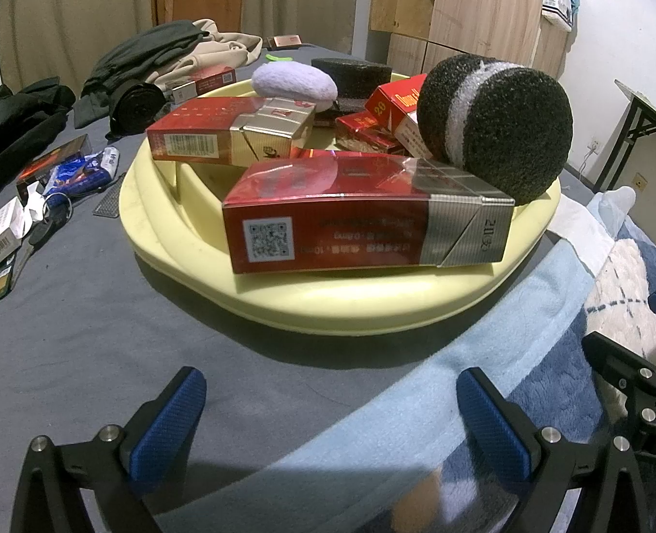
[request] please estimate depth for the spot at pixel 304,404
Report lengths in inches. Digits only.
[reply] 3.9
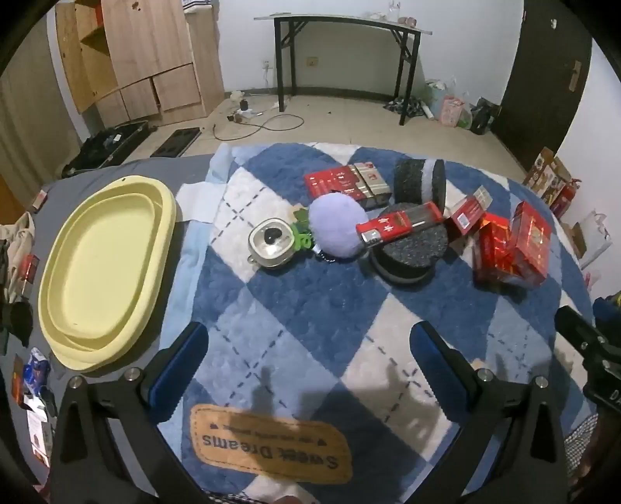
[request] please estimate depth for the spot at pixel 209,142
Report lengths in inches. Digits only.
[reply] 46.5
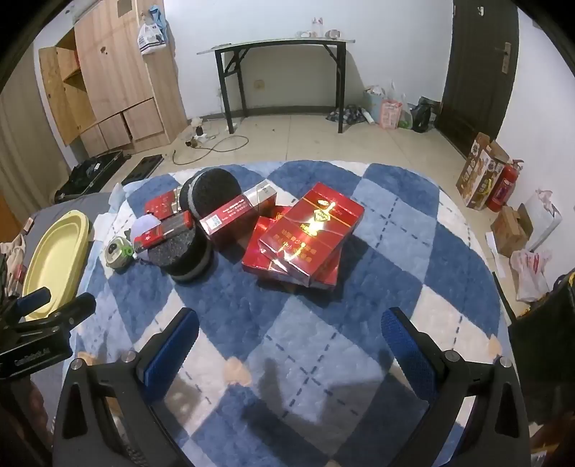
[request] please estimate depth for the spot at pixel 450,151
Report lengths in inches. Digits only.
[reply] 56.3
